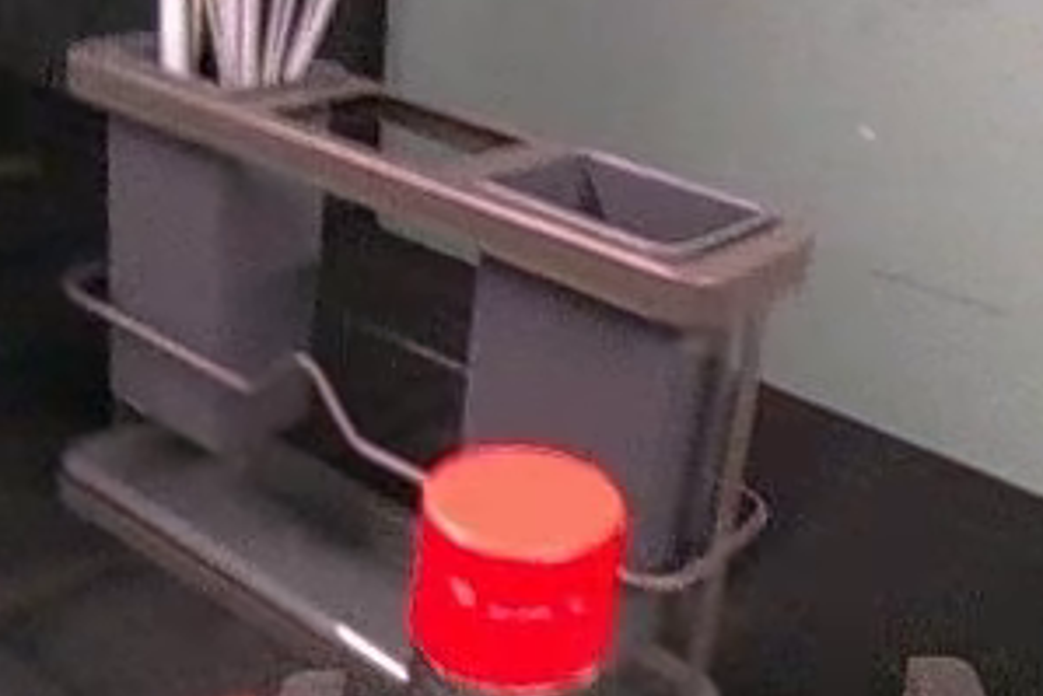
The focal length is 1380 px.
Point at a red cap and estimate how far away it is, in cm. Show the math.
Position in the image: (523, 529)
Edges: (504, 691), (532, 448)
Size in the image = √((532 - 504)² + (691 - 448)²) = 245 px
Real size ≈ 3.6 cm
Depth = focal length · real size / size in the image = 1380 · 3.6 / 245 = 20.3 cm
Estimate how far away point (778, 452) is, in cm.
57.1
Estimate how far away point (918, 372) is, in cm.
90.7
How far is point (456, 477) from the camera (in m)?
0.205
